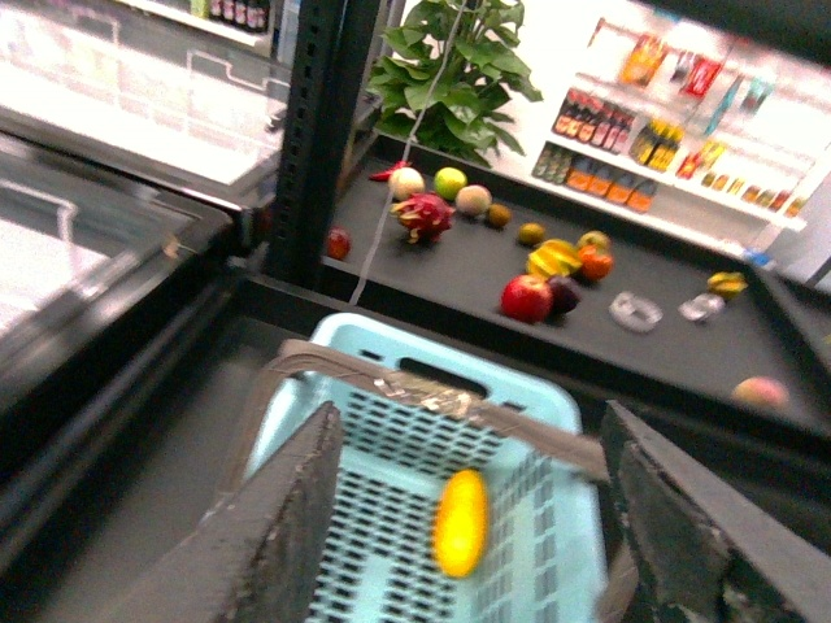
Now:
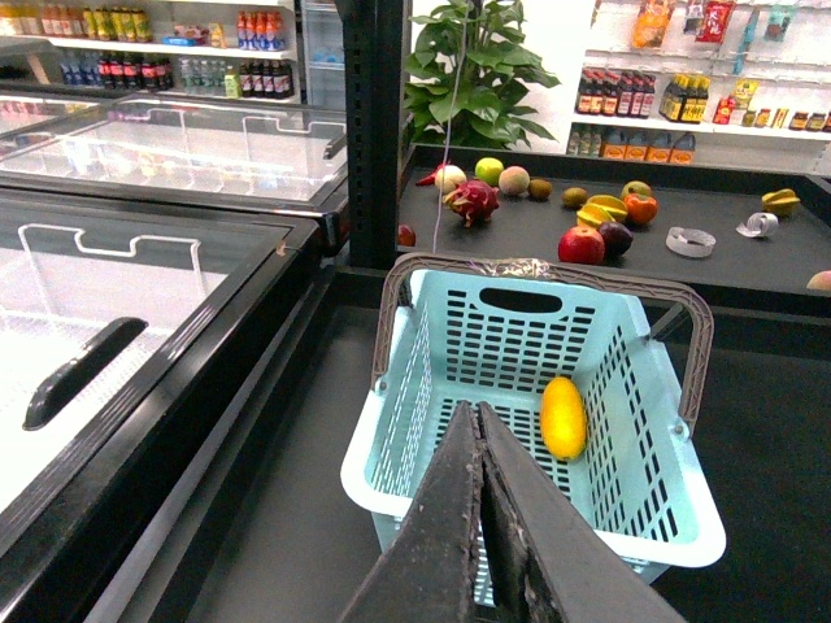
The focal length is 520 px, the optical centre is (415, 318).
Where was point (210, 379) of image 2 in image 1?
[14, 428]
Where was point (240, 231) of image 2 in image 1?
[131, 208]
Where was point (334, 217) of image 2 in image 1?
[255, 213]
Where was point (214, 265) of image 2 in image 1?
[92, 241]
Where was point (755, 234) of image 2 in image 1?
[696, 317]
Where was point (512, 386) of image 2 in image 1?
[413, 465]
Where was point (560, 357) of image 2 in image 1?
[473, 448]
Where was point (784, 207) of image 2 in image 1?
[728, 293]
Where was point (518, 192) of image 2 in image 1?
[475, 214]
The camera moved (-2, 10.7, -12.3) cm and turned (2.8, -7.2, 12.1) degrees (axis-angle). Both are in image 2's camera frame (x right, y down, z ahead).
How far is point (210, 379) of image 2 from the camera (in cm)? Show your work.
In image 1: (14, 428)
Lens distortion: small
Corrected for the turn = (14, 428) rotated by (-2.8, 7.2, -12.1) degrees = (136, 515)
Shift in y = 515 - 379 = 136 px
Pixels from centre = 515 - 318 = 197 px
Depth = (focal length × move down - pixels from centre × move ahead) / shift = (520 × 10.7 - 197 × (-12.3)) / 136 = (5564 - (-2423.1)) / 136 = 7987.1 / 136 = 58.7 cm
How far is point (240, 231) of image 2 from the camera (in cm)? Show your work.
In image 1: (131, 208)
Lens distortion: small
Corrected for the turn = (131, 208) rotated by (-2.8, 7.2, -12.1) degrees = (199, 291)
Shift in y = 291 - 231 = 60 px
Pixels from centre = 291 - 318 = -27 px
Depth = (focal length × move down - pixels from centre × move ahead) / shift = (520 × 10.7 - (-27) × (-12.3)) / 60 = (5564 - 332.1) / 60 = 5231.9 / 60 = 87.2 cm
